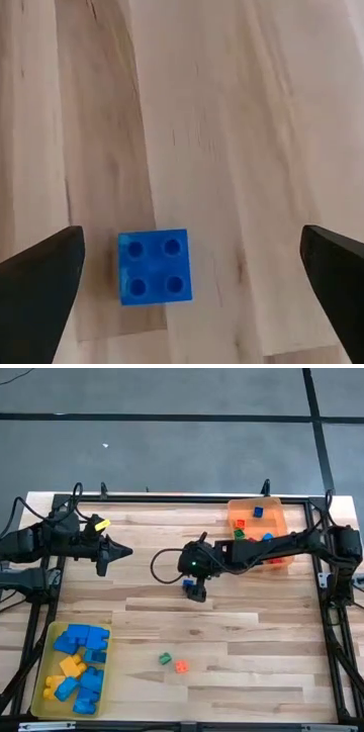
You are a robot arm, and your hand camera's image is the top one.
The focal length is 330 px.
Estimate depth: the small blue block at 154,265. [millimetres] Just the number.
143
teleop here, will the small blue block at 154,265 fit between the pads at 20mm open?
Nope
